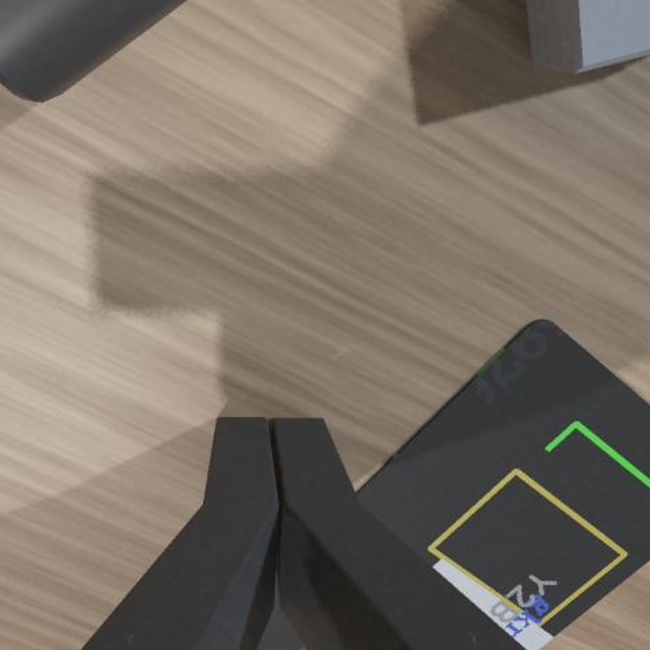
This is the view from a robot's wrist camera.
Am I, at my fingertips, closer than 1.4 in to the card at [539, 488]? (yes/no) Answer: No.
